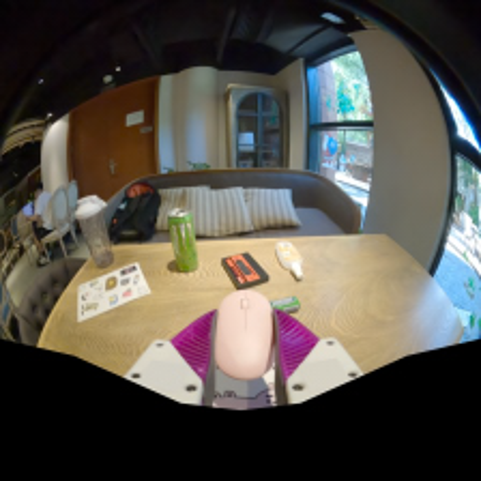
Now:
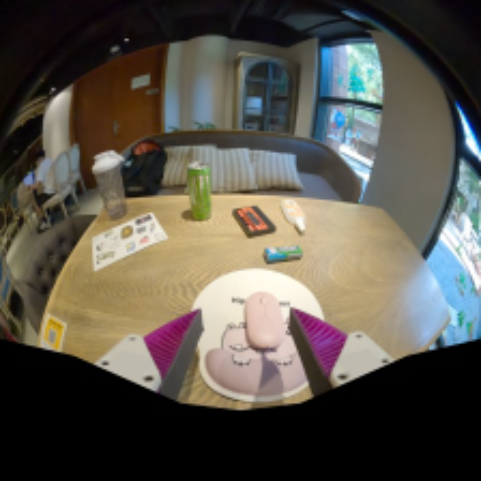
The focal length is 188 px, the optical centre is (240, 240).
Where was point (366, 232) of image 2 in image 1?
[371, 266]
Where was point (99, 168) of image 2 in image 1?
[82, 214]
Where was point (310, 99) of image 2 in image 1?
[301, 128]
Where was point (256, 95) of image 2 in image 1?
[248, 130]
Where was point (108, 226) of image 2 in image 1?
[94, 275]
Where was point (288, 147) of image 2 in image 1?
[283, 181]
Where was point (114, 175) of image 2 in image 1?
[97, 222]
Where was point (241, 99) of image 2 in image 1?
[233, 135]
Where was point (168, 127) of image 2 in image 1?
[163, 168]
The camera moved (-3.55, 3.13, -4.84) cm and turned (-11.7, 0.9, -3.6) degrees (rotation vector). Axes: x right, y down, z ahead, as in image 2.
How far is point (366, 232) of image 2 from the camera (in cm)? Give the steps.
Same point in image 1: (371, 266)
Lens distortion: too large to triangulate
Estimated depth ≈ 50.8 cm
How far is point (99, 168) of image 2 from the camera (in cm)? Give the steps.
Same point in image 1: (82, 214)
Lens distortion: too large to triangulate
Estimated depth ≈ 37.8 cm
